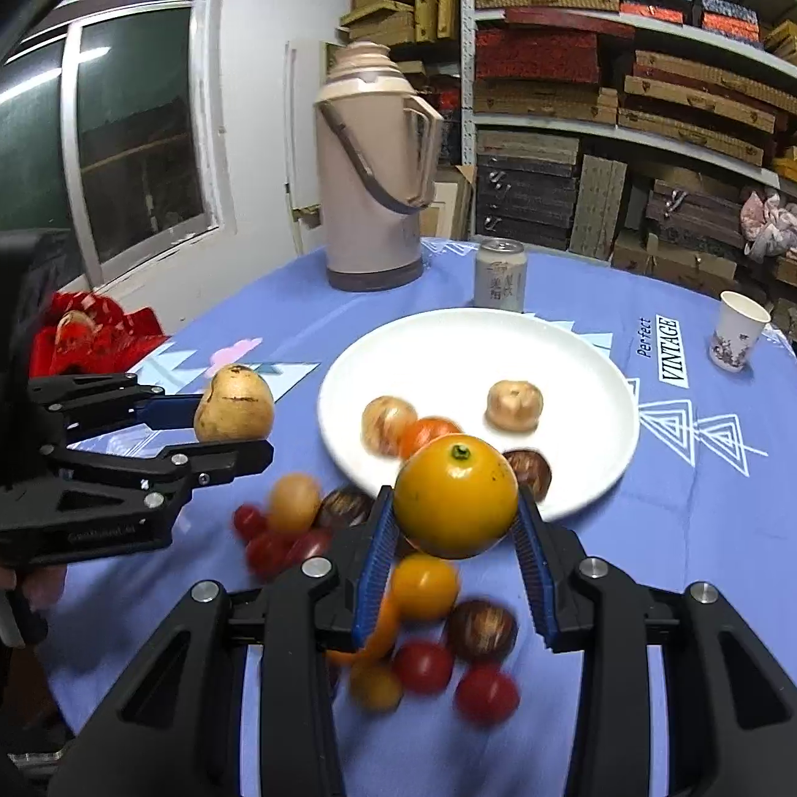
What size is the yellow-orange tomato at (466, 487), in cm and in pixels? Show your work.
Physical size ≈ 3.6 cm
Opposite edges: (407, 537), (503, 457)
Size in the image = √((503 − 407)² + (537 − 457)²) = 125 px
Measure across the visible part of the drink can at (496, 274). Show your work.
Physical size ≈ 6.0 cm
Opposite edges: (475, 273), (525, 276)
Size in the image = √((525 − 475)² + (276 − 273)²) = 50 px
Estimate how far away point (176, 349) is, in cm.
40.9
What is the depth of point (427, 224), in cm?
136.0
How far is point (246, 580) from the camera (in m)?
0.200
